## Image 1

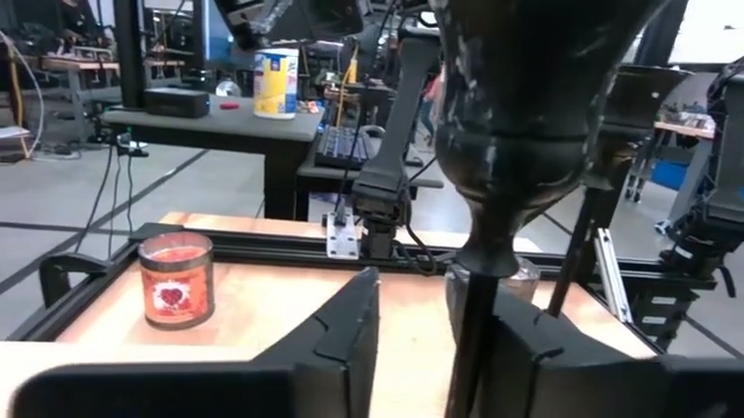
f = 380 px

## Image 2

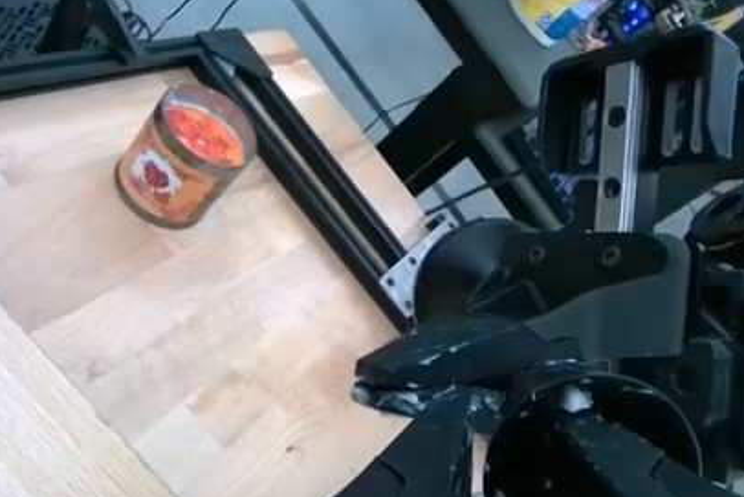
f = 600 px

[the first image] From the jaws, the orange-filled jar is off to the left as seen in the photo.
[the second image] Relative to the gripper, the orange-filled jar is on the left.
